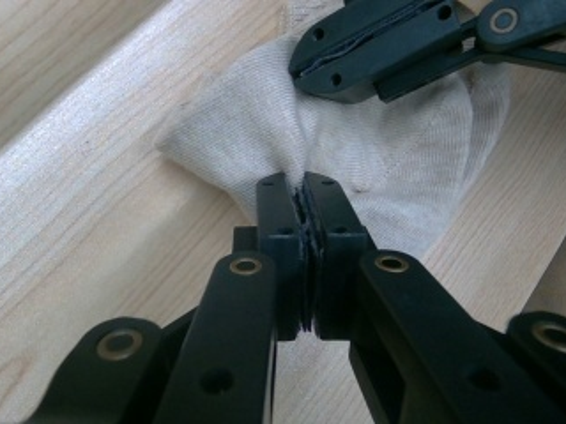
What distance is the fabric seen at (386, 151) from the camera at?
[1] 11 cm [2] 6 cm
1
What distance is the point at (151, 90) from the camera at?
[1] 19 cm [2] 12 cm [3] 7 cm
2
What distance is the point at (193, 23) from the camera at?
[1] 7 cm [2] 21 cm [3] 4 cm [4] 12 cm
4
What distance is the point at (250, 292) from the camera at?
[1] 14 cm [2] 6 cm [3] 65 cm [4] 30 cm
2
What distance is the point at (441, 170) from the camera at?
[1] 11 cm [2] 6 cm
1
What distance is the point at (305, 142) from the camera at?
[1] 2 cm [2] 10 cm [3] 3 cm [4] 5 cm
2
How far off is the point at (4, 228) from whoever took this picture?
[1] 2 cm [2] 1 cm [3] 10 cm [4] 5 cm
3
What's the spatial distance between the fabric seen at (386, 151) and the point at (374, 294)?
[1] 22 cm [2] 42 cm [3] 12 cm [4] 6 cm
4
